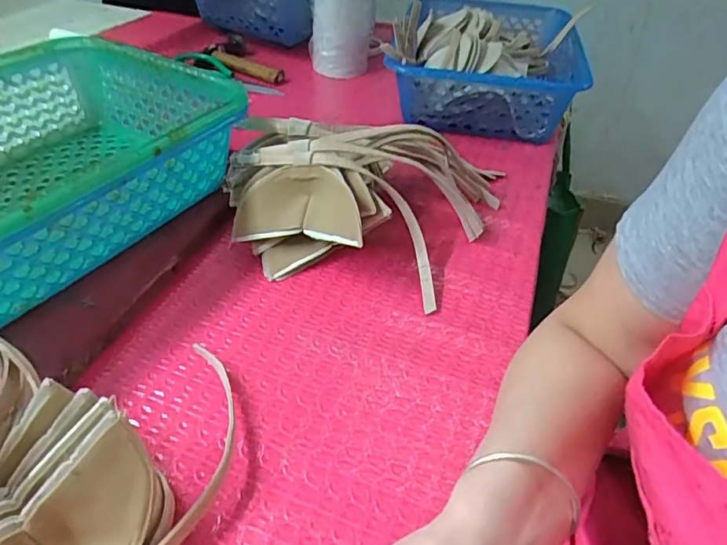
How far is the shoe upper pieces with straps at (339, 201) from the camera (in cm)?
54.7
